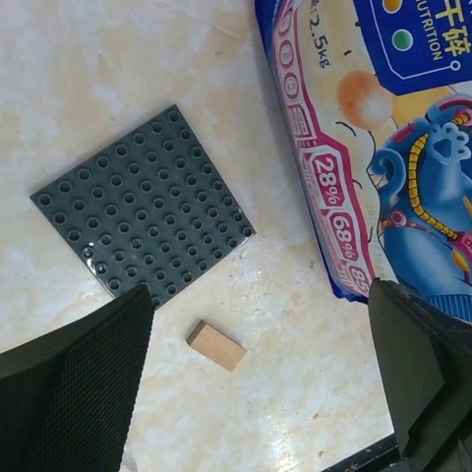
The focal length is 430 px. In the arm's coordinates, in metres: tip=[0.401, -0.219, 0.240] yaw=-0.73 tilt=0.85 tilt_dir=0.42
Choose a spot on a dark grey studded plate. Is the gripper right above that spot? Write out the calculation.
Dark grey studded plate: pixel (141, 208)
Where the gripper would land: (154, 234)
Gap right in the image ≈ -0.010 m
Gap up in the image ≈ 0.020 m
Image right, in the arm's axes = (cos(yaw), sin(yaw)) = (cos(-0.73), sin(-0.73)) = (0.745, -0.667)
Image up, in the arm's axes = (-sin(yaw), cos(yaw)) = (0.667, 0.745)
Move = gap right × image right + gap up × image up = -0.010 × (0.745, -0.667) + 0.020 × (0.667, 0.745) = (0.006, 0.022) m
Goal = tip + move = (0.401, -0.219) + (0.006, 0.022) = (0.407, -0.197) m
Distance to move = √(0.006² + 0.022²) = 0.023 m
Lined up (within 0.02 m)? 0.023 ≥ 0.02, so no
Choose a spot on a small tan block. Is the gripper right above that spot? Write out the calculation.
Small tan block: pixel (207, 341)
Where the gripper would land: (154, 234)
Gap right in the image ≈ 0.044 m
Gap up in the image ≈ -0.097 m
Image right, in the arm's axes = (cos(yaw), sin(yaw)) = (cos(-0.73), sin(-0.73)) = (0.745, -0.667)
Image up, in the arm's axes = (-sin(yaw), cos(yaw)) = (0.667, 0.745)
Move = gap right × image right + gap up × image up = 0.044 × (0.745, -0.667) + (-0.097) × (0.667, 0.745) = (-0.032, -0.102) m
Goal = tip + move = (0.401, -0.219) + (-0.032, -0.102) = (0.369, -0.321) m
Distance to move = √((-0.032)² + (-0.102)²) = 0.107 m
Lined up (within 0.02 m)? 0.107 ≥ 0.02, so no
